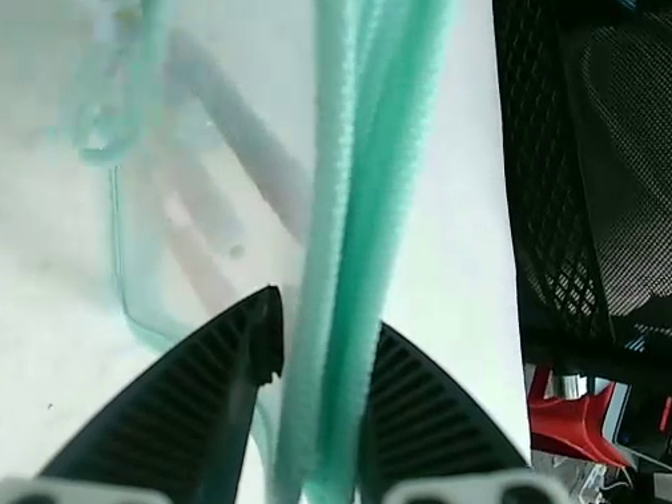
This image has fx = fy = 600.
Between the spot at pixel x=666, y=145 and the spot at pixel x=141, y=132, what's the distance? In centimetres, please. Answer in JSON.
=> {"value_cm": 48.1}
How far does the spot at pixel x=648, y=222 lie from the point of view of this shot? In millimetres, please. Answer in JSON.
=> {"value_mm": 583}
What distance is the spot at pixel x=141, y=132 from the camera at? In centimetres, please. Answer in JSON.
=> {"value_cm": 27.6}
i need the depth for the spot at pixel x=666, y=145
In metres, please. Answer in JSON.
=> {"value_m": 0.552}
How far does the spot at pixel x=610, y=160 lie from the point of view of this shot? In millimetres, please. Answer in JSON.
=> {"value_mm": 577}
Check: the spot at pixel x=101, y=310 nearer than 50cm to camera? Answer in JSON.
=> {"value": true}
